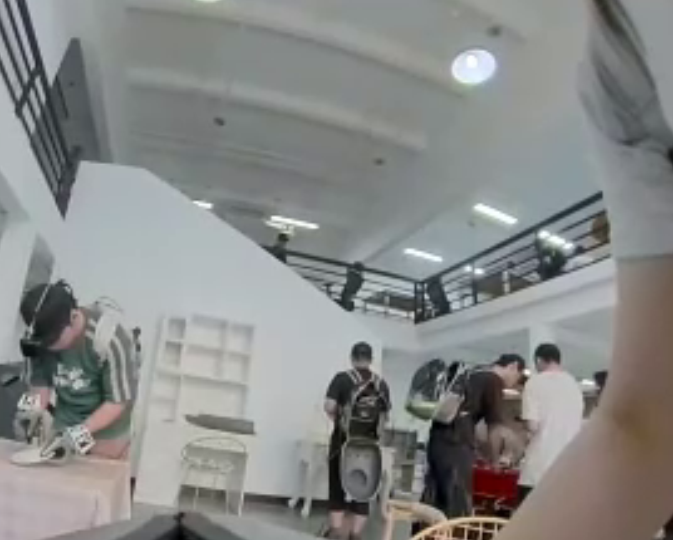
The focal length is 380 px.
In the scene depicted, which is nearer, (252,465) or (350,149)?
(252,465)

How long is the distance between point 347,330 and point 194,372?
179.9 centimetres

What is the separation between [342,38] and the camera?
4.318 m

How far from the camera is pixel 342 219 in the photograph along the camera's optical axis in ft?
22.896

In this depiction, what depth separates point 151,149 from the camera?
5249 mm

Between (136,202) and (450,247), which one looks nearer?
(136,202)

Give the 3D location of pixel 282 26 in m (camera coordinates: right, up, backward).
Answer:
(-0.413, 2.749, -4.090)

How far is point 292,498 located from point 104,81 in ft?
16.325

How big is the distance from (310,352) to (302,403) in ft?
1.740

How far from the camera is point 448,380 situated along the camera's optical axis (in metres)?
2.443

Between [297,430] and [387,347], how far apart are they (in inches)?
104.07

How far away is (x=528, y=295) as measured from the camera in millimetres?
4716

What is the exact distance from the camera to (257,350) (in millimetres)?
3619

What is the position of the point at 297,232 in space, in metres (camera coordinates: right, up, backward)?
(-0.639, 0.649, -6.624)

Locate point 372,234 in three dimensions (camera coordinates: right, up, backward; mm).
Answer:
(629, 604, -6933)

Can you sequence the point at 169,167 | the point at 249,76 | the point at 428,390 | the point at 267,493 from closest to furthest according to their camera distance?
the point at 428,390
the point at 267,493
the point at 249,76
the point at 169,167

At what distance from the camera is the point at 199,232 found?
12.462ft

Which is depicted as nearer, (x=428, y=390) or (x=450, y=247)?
(x=428, y=390)

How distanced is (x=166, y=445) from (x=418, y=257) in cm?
547.0

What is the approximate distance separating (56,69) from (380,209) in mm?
5276

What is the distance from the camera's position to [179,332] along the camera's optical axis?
10.783ft

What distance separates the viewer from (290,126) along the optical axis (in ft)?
17.644

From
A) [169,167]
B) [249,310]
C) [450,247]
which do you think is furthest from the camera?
[450,247]
